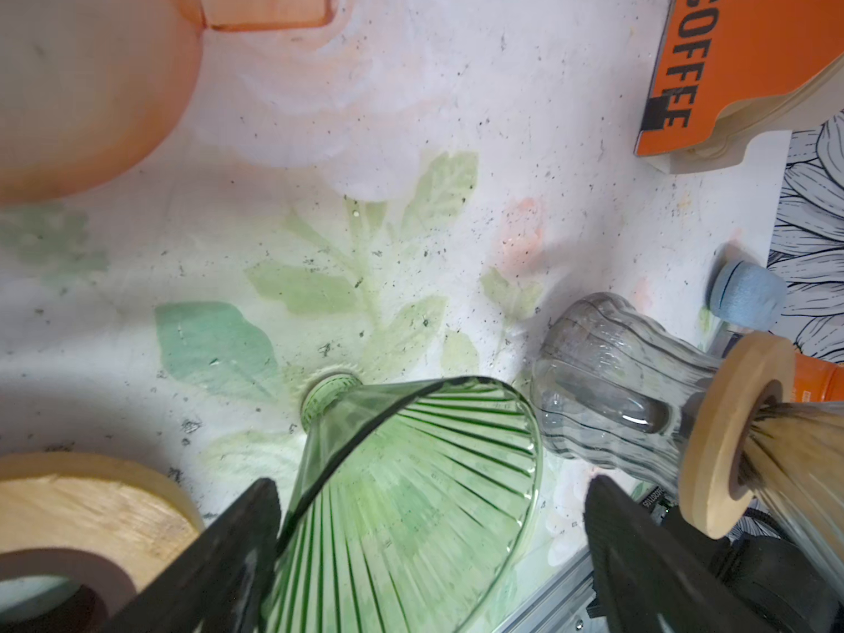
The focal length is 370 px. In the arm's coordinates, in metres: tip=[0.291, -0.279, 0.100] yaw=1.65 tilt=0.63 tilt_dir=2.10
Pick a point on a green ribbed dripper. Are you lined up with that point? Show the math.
Green ribbed dripper: at (350, 578)
Going straight down, the gripper lands at: (321, 374)
Gap right in the image ≈ -0.010 m (measured in the arm's xy plane; from this camera angle, the point appears right of the landing spot)
Gap up in the image ≈ -0.048 m
Image right, in the arm's axes = (cos(yaw), sin(yaw)) = (cos(1.65), sin(1.65)) = (-0.079, 0.997)
Image up, in the arm's axes = (-sin(yaw), cos(yaw)) = (-0.997, -0.079)
Move = gap right × image right + gap up × image up = -0.010 × (-0.079, 0.997) + (-0.048) × (-0.997, -0.079) = (0.049, -0.006) m
Goal = tip + move = (0.291, -0.279) + (0.049, -0.006) = (0.340, -0.285) m
Distance to move = √(0.049² + (-0.006)²) = 0.049 m
Lined up (within 0.02 m)? 0.049 ≥ 0.02, so no
